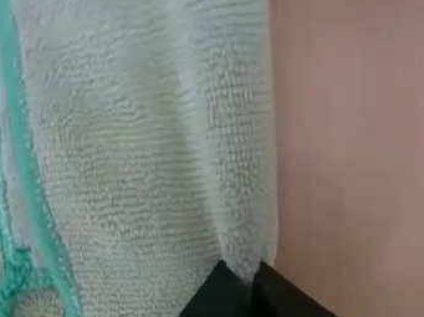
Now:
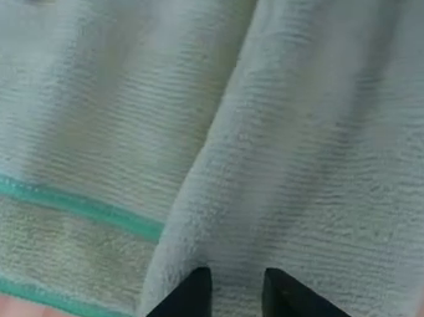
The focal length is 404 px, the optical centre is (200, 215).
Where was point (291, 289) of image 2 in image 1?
on the gripper
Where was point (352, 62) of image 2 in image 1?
out of view
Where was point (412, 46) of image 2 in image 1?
out of view
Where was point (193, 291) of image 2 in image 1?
on the gripper
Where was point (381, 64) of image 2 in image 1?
out of view
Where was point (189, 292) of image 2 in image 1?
on the gripper
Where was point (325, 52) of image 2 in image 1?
out of view
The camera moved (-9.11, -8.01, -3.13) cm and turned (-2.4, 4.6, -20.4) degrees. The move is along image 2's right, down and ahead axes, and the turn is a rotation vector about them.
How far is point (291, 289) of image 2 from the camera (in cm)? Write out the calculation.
In image 1: it moves with the camera, so can't triangulate
Depth by eye ≈ 8.7 cm
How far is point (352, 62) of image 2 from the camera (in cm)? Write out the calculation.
In image 1: out of view, so can't triangulate
Depth by eye ≈ 11.9 cm
